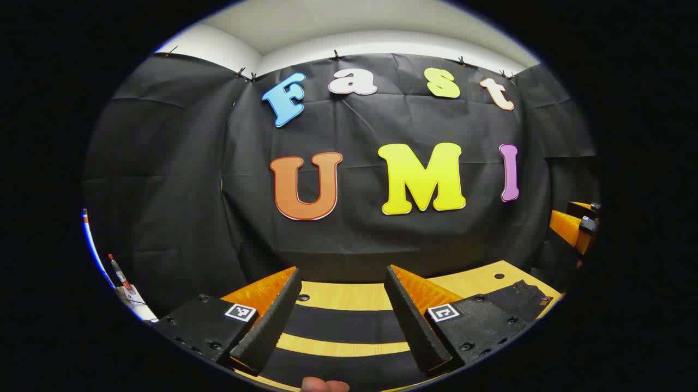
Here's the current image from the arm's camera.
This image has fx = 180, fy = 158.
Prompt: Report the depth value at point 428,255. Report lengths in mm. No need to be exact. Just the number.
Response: 682

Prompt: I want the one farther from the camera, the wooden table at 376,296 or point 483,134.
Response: point 483,134

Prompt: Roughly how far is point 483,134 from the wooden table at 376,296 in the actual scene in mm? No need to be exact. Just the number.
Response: 1054

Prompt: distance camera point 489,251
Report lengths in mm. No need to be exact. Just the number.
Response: 688

